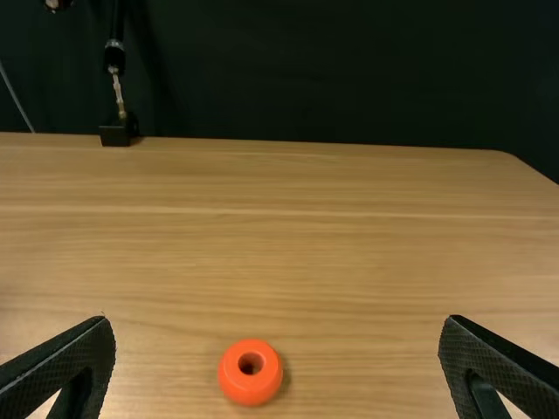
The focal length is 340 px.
I'd like to know which is nearer the camera: the spot at pixel <412, 249> or the spot at pixel <453, 129>.

The spot at pixel <412, 249> is closest.

